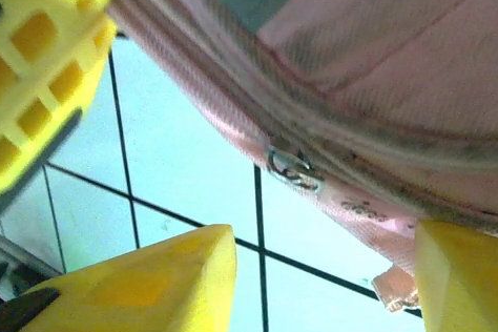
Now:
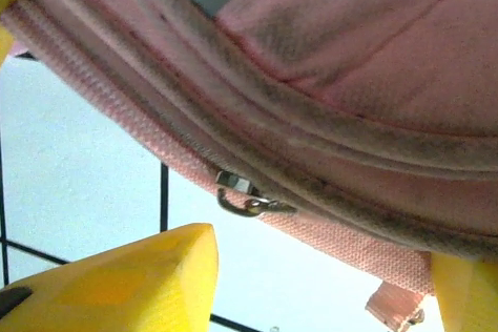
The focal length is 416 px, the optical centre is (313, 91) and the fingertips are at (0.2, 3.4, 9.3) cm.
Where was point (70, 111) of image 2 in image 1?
[172, 88]
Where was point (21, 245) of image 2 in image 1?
[145, 201]
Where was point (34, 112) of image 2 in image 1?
[145, 86]
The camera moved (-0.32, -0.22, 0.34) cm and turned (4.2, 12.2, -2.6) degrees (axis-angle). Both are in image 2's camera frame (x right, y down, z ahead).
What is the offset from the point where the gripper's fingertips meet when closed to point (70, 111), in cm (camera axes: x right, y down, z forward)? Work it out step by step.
Match in image 1: (172, 88)
Lens distortion: small
Corrected for the turn = (172, 88) rotated by (-4.2, -12.2, 2.6) degrees = (63, 111)
Parallax in x = 63 - 70 = -7 px, too small to triangulate
Depth ≈ 18.3 cm
Right of the camera = (x - centre x) × depth / focal length = (70 - 313) × 18.3 / 416 = -10.7 cm
Down from the camera = (y - centre y) × depth / focal length = (111 - 91) × 18.3 / 416 = 0.9 cm
From the fingertips = (right, down, depth) - fingertips = (-10.7, 0.9, 18.3) - (0.2, 3.4, 9.3) = (-10.9, -2.5, 9.0) cm
Would the fingertips close on that exact spot? no
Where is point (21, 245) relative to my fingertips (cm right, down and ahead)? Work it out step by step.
Match in image 1: (145, 201)
Lens distortion: small
Corrected for the turn = (145, 201) rotated by (-4.2, -12.2, 2.6) degrees = (18, 239)
Parallax in y = 239 - 245 = -6 px, too small to triangulate
Depth ≈ 21.0 cm
Right of the camera ≈ -14.9 cm
Down from the camera ≈ 7.9 cm
From the fingertips = (right, down, depth) - fingertips = (-14.9, 7.9, 21.0) - (0.2, 3.4, 9.3) = (-15.1, 4.5, 11.7) cm
Would the fingertips close on that exact spot? no
